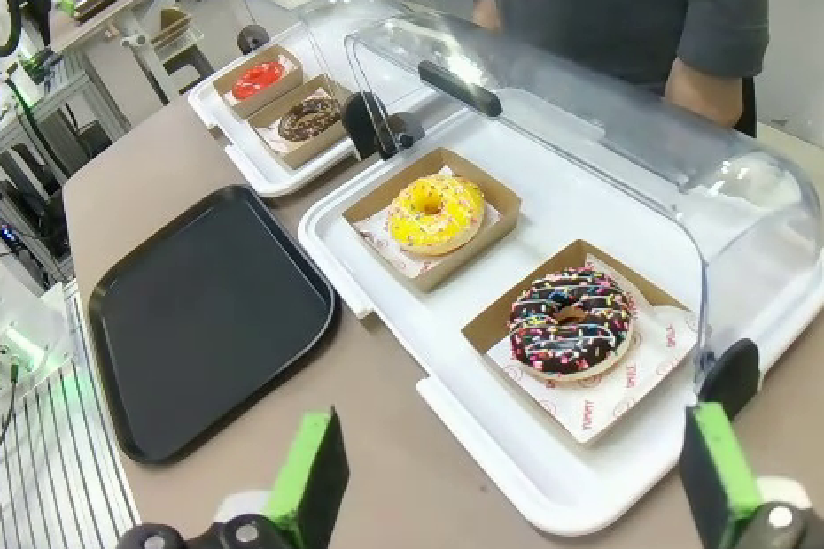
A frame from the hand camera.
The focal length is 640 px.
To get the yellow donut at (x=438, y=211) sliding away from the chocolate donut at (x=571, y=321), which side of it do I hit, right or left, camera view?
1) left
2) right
2
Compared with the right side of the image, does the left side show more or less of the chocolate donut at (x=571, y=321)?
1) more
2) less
2
